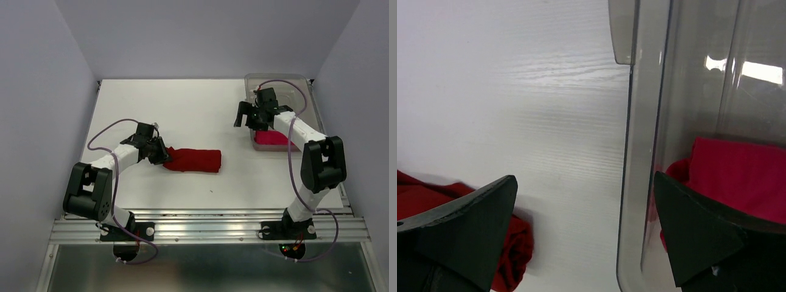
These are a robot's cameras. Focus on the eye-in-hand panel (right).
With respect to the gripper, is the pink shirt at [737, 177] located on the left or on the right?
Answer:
That's right.
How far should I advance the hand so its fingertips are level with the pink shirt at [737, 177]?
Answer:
14 millimeters more.
